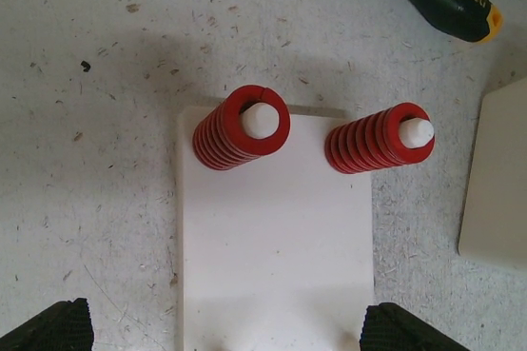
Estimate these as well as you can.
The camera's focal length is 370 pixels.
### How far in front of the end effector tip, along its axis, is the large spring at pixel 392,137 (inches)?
3.9in.

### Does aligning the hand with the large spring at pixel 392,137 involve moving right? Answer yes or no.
Yes.

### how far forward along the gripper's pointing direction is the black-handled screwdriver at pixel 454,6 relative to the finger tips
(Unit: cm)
21.0cm.

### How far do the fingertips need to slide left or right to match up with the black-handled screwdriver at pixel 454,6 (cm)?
15.1cm right.

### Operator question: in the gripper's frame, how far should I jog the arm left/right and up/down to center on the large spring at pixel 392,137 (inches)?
3.0in right and 0.8in up.

